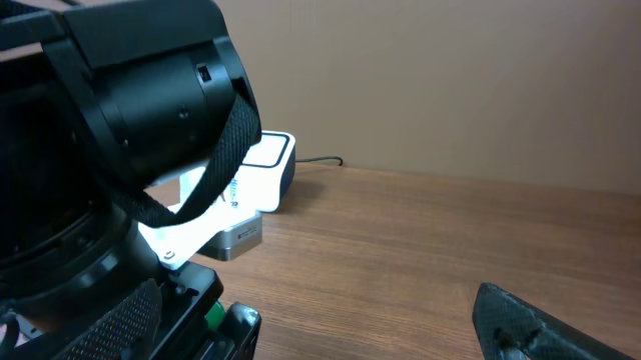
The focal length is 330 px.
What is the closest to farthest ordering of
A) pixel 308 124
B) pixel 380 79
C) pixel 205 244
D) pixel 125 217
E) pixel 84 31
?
pixel 84 31 → pixel 125 217 → pixel 205 244 → pixel 380 79 → pixel 308 124

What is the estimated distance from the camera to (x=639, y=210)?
495 mm

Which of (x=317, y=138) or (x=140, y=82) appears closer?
(x=140, y=82)

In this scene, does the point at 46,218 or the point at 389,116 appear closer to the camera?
the point at 46,218

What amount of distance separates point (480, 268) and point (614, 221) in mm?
264

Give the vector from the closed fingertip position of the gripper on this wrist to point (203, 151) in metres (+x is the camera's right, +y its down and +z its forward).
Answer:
(-0.046, -0.046, 0.038)

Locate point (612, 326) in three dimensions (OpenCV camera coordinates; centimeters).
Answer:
(28.1, 14.0, 30.7)

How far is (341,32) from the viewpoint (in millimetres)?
541

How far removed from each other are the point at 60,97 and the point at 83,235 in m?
0.056

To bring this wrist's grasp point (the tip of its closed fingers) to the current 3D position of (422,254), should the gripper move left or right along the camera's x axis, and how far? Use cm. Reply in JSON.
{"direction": "right", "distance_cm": 12.9}

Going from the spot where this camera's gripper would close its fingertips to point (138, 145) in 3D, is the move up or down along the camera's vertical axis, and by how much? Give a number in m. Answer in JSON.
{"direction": "up", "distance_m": 0.047}

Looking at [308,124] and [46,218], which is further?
[308,124]

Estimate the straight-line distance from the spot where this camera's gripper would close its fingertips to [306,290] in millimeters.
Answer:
264

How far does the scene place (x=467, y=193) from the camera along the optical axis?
53.9 centimetres

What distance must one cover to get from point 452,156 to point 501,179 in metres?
0.098

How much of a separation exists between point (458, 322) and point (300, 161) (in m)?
0.420

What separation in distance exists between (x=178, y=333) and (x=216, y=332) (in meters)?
0.026

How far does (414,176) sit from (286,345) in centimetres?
40.2

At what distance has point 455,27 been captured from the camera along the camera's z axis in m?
0.500

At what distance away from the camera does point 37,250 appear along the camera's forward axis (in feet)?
0.386

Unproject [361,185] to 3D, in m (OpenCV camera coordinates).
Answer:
(0.076, 0.011, 0.562)

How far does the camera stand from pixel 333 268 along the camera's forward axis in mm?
376

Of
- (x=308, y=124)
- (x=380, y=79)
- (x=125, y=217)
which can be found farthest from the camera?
(x=308, y=124)

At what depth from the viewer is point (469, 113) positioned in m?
0.551

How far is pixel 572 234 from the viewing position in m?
0.437

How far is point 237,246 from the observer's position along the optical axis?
21.0cm

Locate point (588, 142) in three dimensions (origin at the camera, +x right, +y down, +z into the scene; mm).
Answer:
(445, -60, 528)
